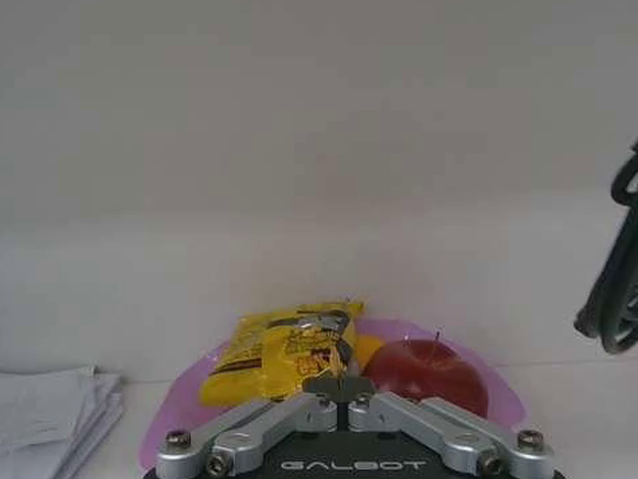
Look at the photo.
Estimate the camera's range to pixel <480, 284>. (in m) 0.401 meters.
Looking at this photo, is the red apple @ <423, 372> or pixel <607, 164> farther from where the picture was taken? Pixel <607, 164>.
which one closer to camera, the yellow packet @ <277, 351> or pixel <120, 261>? The yellow packet @ <277, 351>.
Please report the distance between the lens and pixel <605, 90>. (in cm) 35.1 centimeters.
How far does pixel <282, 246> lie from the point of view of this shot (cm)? 39.4 centimeters.
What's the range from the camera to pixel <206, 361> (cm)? 36.2 centimeters.
